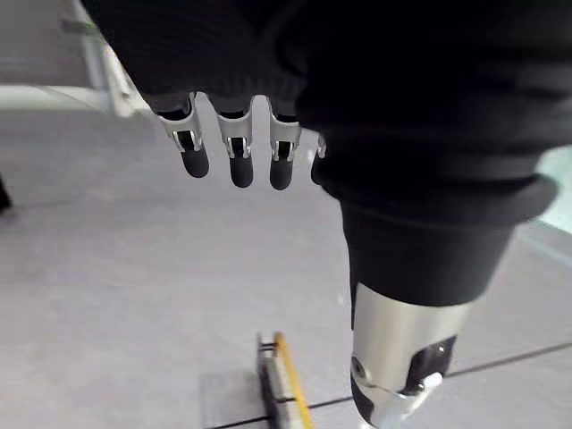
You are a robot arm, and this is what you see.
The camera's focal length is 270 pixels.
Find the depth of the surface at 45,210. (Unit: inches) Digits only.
45.0
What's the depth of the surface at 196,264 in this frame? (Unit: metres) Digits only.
0.895
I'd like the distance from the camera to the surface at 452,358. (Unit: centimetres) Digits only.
65.7
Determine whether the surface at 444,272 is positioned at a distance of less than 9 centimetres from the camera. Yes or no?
Yes
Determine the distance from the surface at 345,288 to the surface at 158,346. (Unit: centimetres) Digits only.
52.6
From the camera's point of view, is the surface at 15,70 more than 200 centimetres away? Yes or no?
No
